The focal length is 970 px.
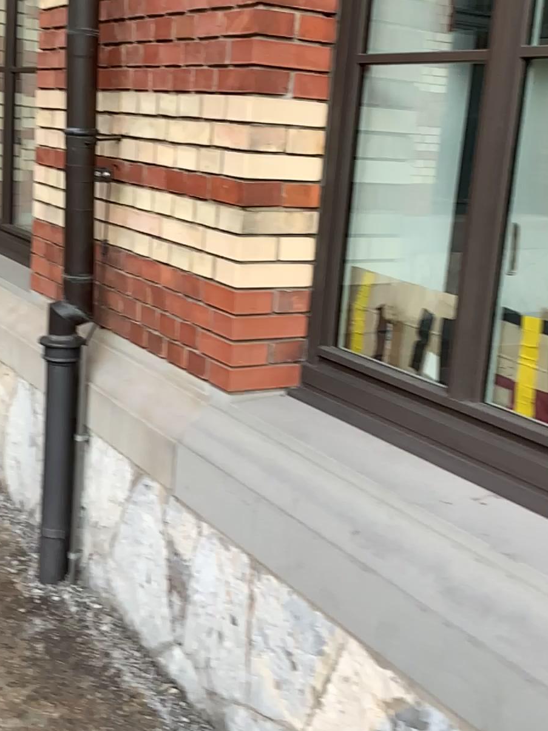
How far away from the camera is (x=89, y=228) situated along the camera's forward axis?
3.08m

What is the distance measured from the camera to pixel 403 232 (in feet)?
9.33

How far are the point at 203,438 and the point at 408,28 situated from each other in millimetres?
1268

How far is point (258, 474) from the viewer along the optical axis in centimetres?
232

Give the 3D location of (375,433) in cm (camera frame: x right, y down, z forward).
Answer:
(25, 16, 237)

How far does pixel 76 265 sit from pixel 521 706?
191cm

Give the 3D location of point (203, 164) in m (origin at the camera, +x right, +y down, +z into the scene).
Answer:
(-0.19, -0.54, 2.60)

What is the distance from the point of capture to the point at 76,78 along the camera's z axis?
288 centimetres

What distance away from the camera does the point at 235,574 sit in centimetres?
241

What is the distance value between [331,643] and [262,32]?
1.48 metres

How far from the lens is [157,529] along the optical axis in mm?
2738

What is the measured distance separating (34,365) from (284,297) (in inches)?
56.3

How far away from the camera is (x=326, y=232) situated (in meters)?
2.56

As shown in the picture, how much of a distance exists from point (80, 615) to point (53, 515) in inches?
13.9

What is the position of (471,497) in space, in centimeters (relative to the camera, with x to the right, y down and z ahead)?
(40, 27, 202)

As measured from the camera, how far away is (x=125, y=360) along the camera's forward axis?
9.85ft

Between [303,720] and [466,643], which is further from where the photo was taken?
[303,720]

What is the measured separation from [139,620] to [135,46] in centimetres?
170

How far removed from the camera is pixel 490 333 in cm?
218
